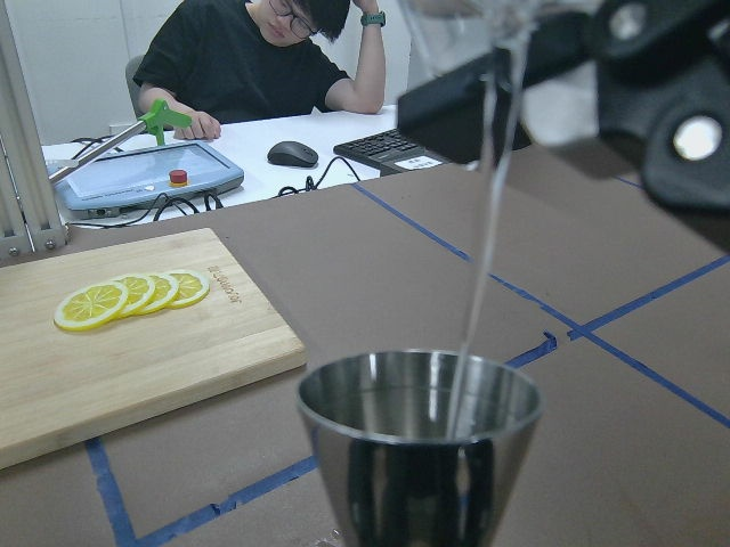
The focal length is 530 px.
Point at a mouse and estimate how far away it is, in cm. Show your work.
Location: (288, 153)
Opposite edges: (268, 152), (317, 155)
Apparent size = sqrt((317 - 268)^2 + (155 - 152)^2) = 49 px
Physical size: about 10.0 cm
Depth = focal length * physical size / apparent size = 530 * 10.0 / 49 = 108.2 cm
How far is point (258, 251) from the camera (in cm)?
58.0
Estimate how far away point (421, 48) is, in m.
0.18
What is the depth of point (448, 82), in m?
0.17
